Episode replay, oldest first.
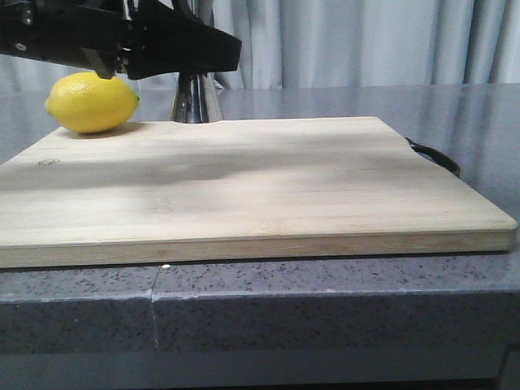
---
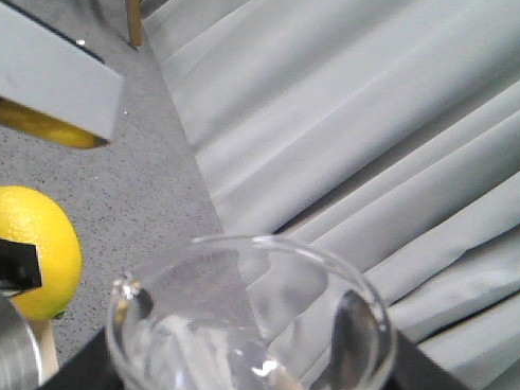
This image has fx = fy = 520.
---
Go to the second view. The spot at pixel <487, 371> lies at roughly 502 mm from the camera.
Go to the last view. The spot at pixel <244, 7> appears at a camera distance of 781 mm.
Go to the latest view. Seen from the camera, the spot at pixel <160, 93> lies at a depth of 794 mm.
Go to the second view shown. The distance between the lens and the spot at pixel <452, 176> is 558 mm.
